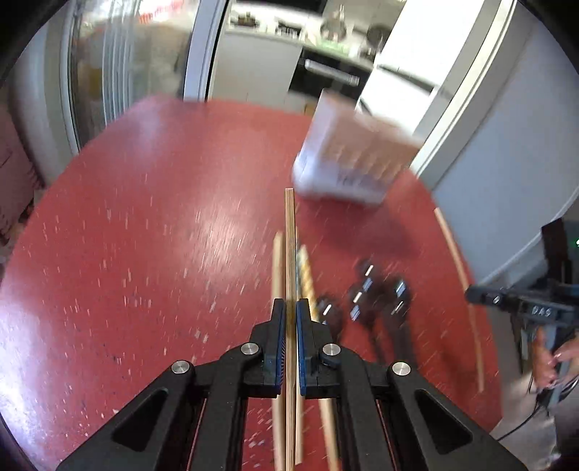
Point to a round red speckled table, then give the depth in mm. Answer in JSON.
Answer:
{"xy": [145, 203], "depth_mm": 220}

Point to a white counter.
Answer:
[262,34]

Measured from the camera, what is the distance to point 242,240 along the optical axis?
23.0cm

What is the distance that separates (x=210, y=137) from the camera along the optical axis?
333 mm

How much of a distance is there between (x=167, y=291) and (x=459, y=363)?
0.36 meters

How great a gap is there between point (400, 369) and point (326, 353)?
0.03m

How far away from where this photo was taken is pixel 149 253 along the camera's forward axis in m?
0.19

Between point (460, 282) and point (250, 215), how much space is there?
0.36 metres

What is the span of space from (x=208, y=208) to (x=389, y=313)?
239mm

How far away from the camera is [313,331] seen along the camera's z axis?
0.300ft

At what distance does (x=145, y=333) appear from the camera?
14.7cm

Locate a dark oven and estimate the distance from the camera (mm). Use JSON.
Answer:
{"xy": [329, 73], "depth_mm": 1385}

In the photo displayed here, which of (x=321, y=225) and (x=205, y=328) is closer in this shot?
(x=205, y=328)

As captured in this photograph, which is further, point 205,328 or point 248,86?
point 248,86

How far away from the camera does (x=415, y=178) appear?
19.26 inches

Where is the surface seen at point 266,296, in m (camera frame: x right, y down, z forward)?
(-0.023, 0.045, 0.201)

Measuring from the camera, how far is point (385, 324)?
0.22 m

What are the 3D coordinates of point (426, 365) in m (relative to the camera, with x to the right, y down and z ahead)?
(0.157, 0.137, 0.200)

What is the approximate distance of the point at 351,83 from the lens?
1.44m

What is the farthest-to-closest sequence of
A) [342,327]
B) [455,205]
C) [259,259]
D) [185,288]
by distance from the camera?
[455,205] > [259,259] > [342,327] > [185,288]
